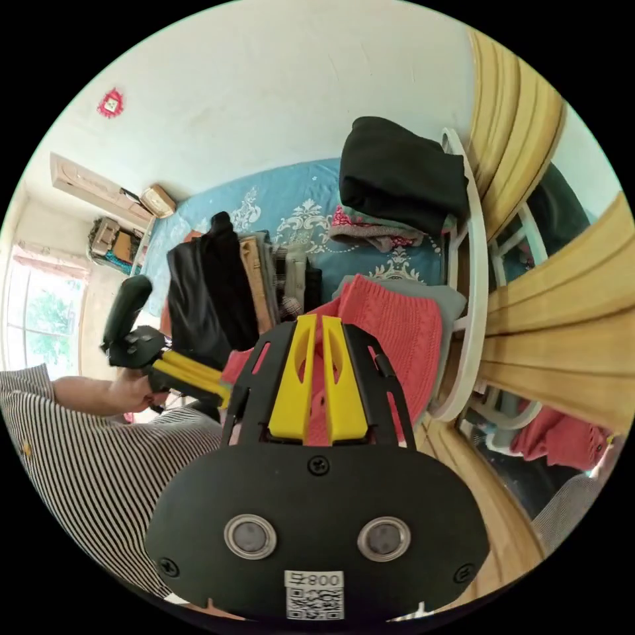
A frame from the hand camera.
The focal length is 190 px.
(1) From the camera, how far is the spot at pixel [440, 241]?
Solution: ~56.1 cm
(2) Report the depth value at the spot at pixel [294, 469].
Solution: ~4.3 cm
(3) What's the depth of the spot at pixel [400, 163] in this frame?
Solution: ~30.1 cm
